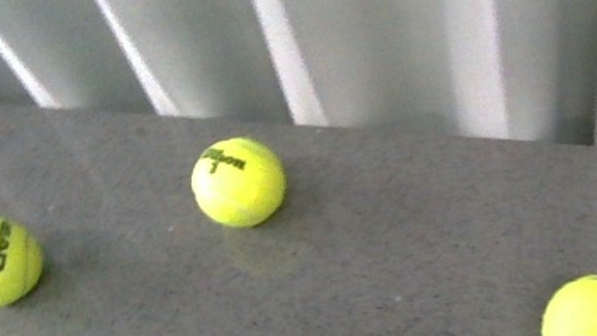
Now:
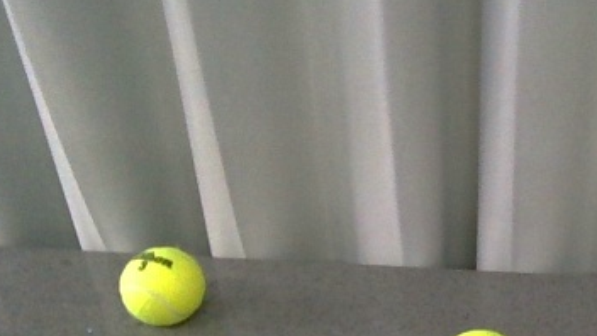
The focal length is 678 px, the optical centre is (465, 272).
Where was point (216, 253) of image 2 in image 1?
[297, 120]
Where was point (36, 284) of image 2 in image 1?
[115, 163]
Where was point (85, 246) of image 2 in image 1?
[160, 111]
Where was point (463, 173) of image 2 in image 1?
[585, 29]
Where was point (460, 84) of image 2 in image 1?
out of view
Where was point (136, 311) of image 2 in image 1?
[213, 214]
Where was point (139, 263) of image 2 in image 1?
[210, 165]
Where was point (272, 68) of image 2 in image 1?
out of view
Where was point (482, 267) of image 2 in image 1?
out of view
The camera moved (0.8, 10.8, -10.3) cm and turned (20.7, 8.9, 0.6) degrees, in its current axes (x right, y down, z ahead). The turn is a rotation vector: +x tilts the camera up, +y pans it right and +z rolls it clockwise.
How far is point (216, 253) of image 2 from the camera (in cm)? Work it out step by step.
Match in image 1: (297, 120)
Lens distortion: small
Corrected for the turn = (297, 120) rotated by (-20.7, -8.9, -0.6) degrees = (182, 370)
Disparity in y = 370 - 253 = 117 px
Pixels from centre = 370 - 272 = 98 px
Depth = (focal length × move down - pixels from centre × move ahead) / disparity = (678 × 10.8 - 98 × (-10.3)) / 117 = (7322.4 - (-1009.4)) / 117 = 8331.8 / 117 = 71.2 cm
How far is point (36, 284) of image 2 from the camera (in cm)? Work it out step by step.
Match in image 1: (115, 163)
Lens distortion: small
Corrected for the turn = (115, 163) rotated by (-20.7, -8.9, -0.6) degrees = (-36, 418)
Disparity in y = 418 - 284 = 134 px
Pixels from centre = 418 - 272 = 146 px
Depth = (focal length × move down - pixels from centre × move ahead) / disparity = (678 × 10.8 - 146 × (-10.3)) / 134 = (7322.4 - (-1503.8)) / 134 = 8826.2 / 134 = 65.9 cm
